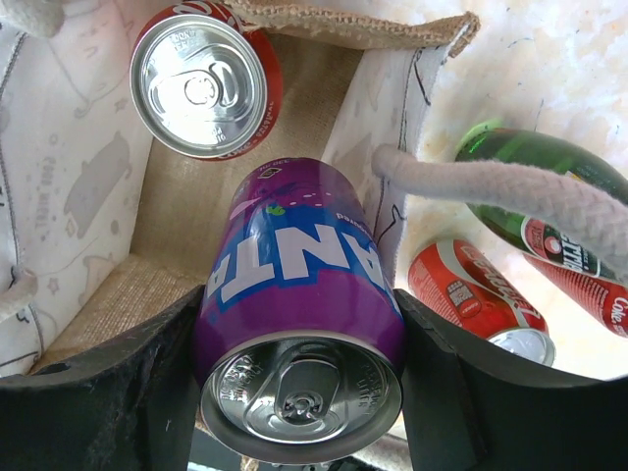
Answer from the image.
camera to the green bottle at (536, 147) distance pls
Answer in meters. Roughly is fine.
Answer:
Approx. 0.22 m
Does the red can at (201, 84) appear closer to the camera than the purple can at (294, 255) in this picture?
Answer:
No
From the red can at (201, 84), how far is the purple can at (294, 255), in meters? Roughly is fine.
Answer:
Approx. 0.09 m
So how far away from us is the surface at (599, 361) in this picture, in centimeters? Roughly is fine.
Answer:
Approx. 39 cm
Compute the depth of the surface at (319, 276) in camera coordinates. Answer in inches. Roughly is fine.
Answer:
Approx. 4 in
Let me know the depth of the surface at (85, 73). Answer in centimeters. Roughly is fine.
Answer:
Approx. 16 cm
